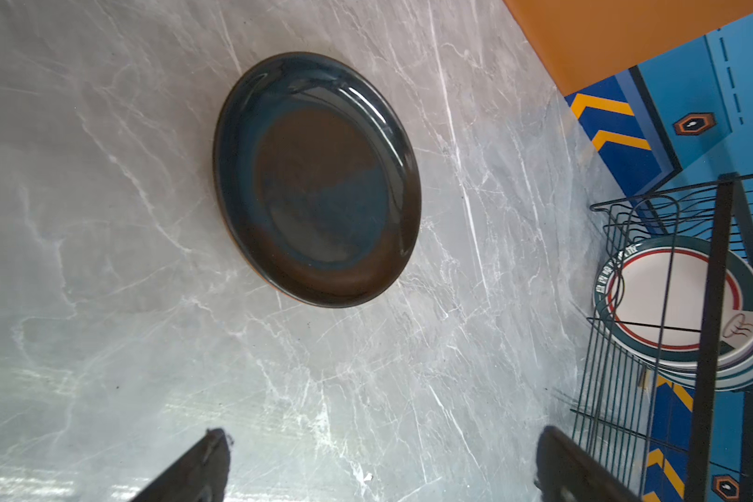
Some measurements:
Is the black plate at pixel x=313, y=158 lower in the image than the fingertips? no
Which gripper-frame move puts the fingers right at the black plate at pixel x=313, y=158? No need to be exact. 4 centimeters left; 5 centimeters up; 16 centimeters forward
